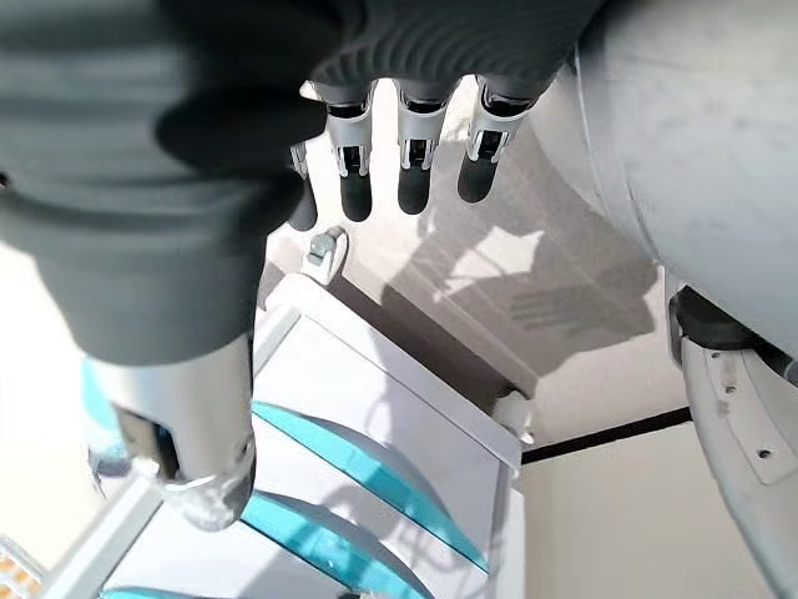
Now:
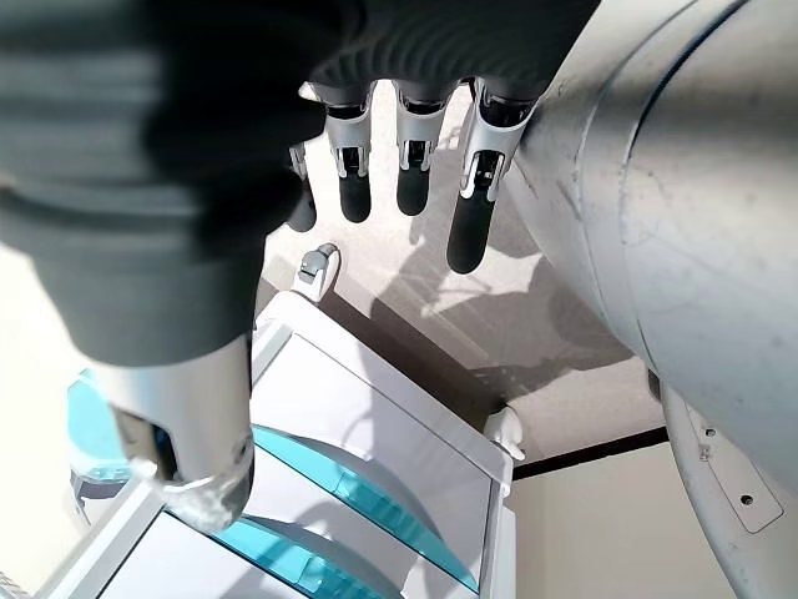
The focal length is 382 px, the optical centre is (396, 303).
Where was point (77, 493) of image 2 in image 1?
[95, 470]
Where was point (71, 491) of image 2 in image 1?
[88, 469]
